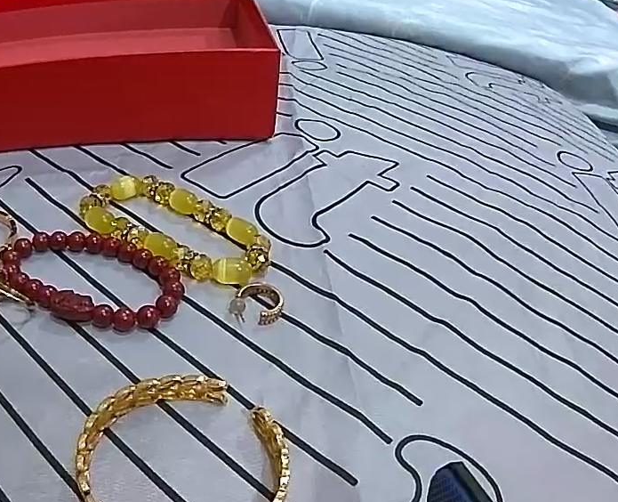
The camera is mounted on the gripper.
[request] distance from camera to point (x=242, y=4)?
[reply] Around 42.1 cm
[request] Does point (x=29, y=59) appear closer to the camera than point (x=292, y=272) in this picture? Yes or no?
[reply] No
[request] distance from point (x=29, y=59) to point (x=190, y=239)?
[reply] Around 28.4 cm
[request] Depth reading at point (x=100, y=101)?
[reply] Around 25.6 cm
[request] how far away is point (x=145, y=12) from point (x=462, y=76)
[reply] Around 27.9 cm
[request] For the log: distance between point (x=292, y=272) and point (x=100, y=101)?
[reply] Around 13.6 cm
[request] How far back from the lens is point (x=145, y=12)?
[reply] Around 44.4 cm
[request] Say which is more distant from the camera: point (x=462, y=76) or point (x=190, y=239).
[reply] Point (x=462, y=76)
